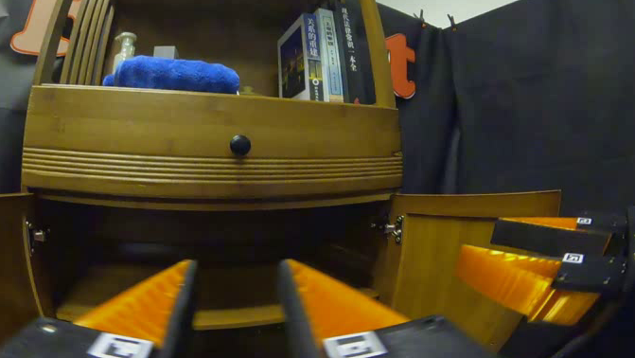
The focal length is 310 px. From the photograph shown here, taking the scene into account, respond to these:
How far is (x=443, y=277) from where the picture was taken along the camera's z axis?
377mm

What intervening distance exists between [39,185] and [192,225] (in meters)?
0.402

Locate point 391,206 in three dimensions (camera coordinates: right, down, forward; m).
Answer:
(0.116, 0.052, 0.467)

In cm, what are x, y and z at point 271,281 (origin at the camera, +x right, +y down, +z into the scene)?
(-7.9, 23.3, 56.7)

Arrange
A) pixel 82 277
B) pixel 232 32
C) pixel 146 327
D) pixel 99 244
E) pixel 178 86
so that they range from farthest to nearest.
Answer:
pixel 232 32 → pixel 99 244 → pixel 82 277 → pixel 178 86 → pixel 146 327

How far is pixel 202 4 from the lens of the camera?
1.997 ft

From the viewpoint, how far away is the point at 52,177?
24.6cm

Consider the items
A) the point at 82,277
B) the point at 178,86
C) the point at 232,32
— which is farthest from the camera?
the point at 232,32

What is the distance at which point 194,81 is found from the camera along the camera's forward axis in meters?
0.355

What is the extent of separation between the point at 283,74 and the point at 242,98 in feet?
1.214

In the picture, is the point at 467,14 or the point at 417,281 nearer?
the point at 417,281

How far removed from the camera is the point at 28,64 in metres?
0.425

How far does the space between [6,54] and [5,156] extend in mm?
303

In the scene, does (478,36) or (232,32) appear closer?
(232,32)

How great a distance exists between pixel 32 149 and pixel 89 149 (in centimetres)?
7.7

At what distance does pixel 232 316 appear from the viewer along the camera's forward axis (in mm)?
400

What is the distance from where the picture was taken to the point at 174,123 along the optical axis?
0.310 metres

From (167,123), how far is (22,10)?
0.707 metres

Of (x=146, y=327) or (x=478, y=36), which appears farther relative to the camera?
(x=478, y=36)

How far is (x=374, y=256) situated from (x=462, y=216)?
19.8 cm

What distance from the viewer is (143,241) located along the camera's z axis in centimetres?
58.1

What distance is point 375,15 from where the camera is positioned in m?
0.494

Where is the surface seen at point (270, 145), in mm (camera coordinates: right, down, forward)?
(-58, -46, 364)
